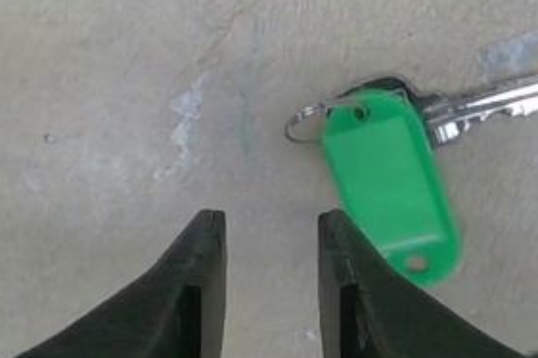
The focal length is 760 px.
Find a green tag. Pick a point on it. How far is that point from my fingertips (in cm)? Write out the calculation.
Where the fingertips would meet: pixel (271, 226), depth ≈ 15.0 cm
Green tag: pixel (376, 146), depth ≈ 16.3 cm
Forward = object depth − fingertip depth = 16.3 − 15.0 = 1.3 cm
Right of the fingertips ≈ 2.3 cm
Down from the fingertips ≈ -1.6 cm
Distance = √(forward² + right² + down²) = √(1.3² + 2.3² + (-1.6)²) = 3.1 cm
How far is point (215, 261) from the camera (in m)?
0.119
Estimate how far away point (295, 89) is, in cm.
16.7
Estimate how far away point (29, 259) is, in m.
0.195
